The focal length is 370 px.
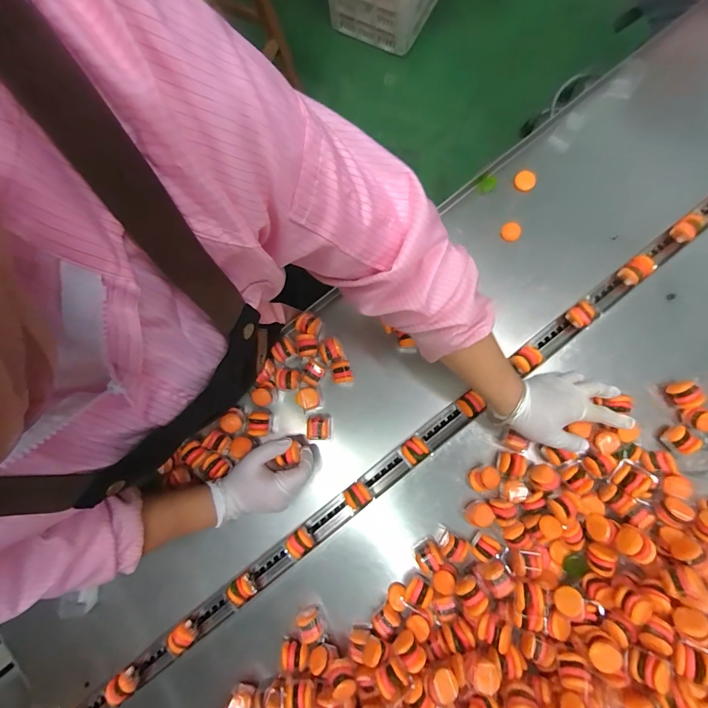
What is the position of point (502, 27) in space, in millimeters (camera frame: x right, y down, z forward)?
(538, -1179, 1322)

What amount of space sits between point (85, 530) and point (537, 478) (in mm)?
514

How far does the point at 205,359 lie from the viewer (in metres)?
0.30

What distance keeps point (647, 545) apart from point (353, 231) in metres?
0.47

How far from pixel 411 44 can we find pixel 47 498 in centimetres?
186.7

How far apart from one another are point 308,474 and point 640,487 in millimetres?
404

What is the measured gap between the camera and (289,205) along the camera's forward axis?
0.789 ft

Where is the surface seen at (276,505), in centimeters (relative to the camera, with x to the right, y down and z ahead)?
(-9.7, 19.0, 45.9)

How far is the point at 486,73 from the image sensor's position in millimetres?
1398

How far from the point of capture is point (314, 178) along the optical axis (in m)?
0.25

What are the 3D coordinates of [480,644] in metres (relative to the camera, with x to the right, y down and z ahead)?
(0.150, 0.345, 0.434)

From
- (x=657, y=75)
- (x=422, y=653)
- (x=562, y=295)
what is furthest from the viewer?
(x=657, y=75)

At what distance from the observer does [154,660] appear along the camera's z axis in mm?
520

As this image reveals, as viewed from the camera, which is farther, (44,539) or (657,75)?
(657,75)

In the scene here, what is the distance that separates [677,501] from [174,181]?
23.68 inches

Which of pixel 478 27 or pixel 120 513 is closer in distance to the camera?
pixel 120 513

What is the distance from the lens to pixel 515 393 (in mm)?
410

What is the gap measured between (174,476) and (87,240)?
41.5 cm

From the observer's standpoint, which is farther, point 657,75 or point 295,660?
point 657,75

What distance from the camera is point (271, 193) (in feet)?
0.73

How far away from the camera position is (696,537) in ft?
1.39

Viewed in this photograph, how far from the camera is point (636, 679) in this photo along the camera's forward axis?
1.246 feet

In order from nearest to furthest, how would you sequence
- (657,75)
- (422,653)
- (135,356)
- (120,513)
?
(135,356), (120,513), (422,653), (657,75)
